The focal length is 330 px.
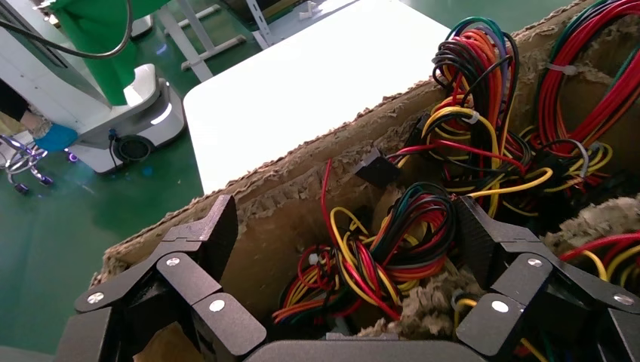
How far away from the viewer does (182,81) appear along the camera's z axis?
240.7 centimetres

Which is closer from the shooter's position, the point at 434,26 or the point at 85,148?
the point at 434,26

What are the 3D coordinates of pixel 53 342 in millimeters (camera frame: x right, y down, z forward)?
(-1160, 680, 1408)

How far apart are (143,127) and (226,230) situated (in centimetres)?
194.7

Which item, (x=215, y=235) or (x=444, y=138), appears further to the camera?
(x=444, y=138)

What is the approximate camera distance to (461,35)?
5.94 inches

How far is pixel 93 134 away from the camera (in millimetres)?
1733

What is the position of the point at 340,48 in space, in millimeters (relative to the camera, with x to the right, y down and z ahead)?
(38, -300, 723)

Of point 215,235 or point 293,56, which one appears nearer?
point 215,235

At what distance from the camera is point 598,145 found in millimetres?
183

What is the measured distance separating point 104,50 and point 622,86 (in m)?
1.505

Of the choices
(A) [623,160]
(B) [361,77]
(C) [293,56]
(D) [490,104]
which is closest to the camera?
(D) [490,104]

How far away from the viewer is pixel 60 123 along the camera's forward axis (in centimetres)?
161.9

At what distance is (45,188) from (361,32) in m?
2.485

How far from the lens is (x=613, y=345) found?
2.99 inches

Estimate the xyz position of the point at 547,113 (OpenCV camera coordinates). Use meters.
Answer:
(0.140, -0.045, 0.204)

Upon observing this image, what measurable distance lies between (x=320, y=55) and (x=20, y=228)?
2.355 metres

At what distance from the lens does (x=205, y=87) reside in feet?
2.744

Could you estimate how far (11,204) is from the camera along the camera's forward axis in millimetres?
2236

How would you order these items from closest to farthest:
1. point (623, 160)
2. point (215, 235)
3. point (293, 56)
point (215, 235) → point (623, 160) → point (293, 56)

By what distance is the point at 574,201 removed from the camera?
0.595 ft

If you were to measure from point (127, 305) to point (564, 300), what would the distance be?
118 mm

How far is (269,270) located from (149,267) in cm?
12.7
